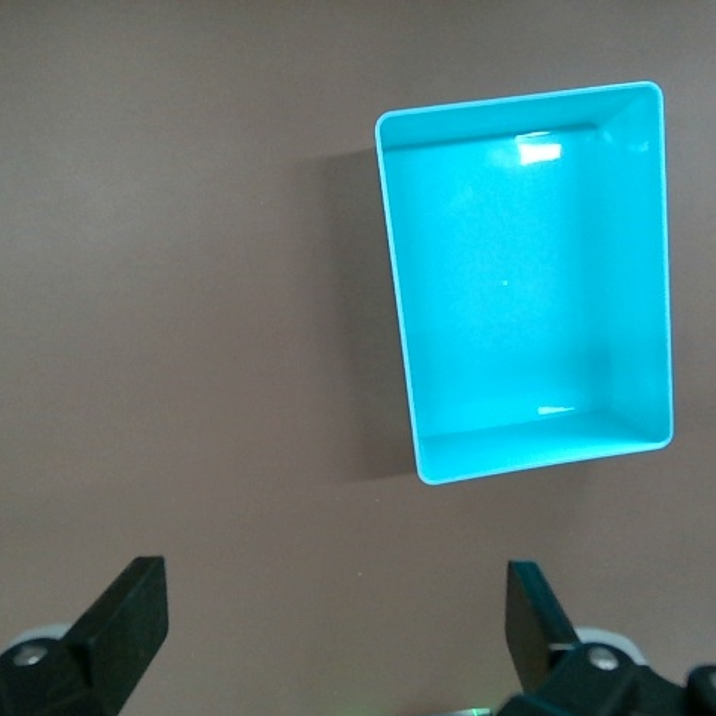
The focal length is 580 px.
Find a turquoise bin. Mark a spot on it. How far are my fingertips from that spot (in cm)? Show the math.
Where the fingertips would meet: pixel (342, 574), depth ≈ 16.4 cm
Turquoise bin: pixel (524, 203), depth ≈ 58.4 cm
Ahead = object depth − fingertip depth = 58.4 − 16.4 = 42.0 cm
Right of the fingertips ≈ 15.6 cm
Down from the fingertips ≈ -22.0 cm
Distance = √(ahead² + right² + down²) = √(42.0² + 15.6² + (-22.0)²) = 49.9 cm
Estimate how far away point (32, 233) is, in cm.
55.4
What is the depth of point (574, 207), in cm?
58.8
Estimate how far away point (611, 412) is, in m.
0.622
